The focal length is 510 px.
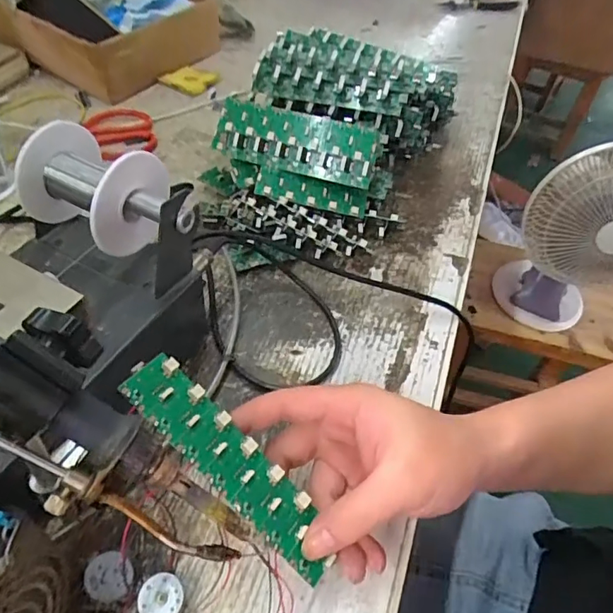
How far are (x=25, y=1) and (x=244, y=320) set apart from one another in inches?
20.54

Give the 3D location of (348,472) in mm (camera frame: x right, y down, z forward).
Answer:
(24, 95, 294)

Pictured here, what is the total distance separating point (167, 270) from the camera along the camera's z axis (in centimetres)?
31.9

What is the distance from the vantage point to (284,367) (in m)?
0.377

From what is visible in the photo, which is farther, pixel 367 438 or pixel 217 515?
pixel 367 438

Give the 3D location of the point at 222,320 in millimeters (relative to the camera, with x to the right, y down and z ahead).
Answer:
(-65, 11, 399)

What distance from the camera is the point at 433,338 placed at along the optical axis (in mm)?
406

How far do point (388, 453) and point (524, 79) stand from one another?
1871mm

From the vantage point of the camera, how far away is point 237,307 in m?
0.408

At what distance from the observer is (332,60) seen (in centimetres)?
45.1

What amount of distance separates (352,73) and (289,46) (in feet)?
0.214

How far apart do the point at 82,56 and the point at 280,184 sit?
0.287m

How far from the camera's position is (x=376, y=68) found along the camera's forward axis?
44.7 centimetres

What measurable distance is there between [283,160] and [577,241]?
1.458 feet

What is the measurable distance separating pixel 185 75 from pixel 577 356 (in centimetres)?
71.1

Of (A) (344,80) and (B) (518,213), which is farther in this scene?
(B) (518,213)

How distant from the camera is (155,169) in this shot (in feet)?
1.038

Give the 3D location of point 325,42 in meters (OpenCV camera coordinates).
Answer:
(0.019, -0.252, 0.489)

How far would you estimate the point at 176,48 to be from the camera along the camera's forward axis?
713 millimetres

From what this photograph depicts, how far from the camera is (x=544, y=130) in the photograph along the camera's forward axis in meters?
1.674

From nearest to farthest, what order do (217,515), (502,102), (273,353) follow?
(217,515) < (273,353) < (502,102)

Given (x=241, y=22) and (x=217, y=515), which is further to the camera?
(x=241, y=22)

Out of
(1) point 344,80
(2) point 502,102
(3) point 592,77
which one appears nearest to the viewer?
(1) point 344,80
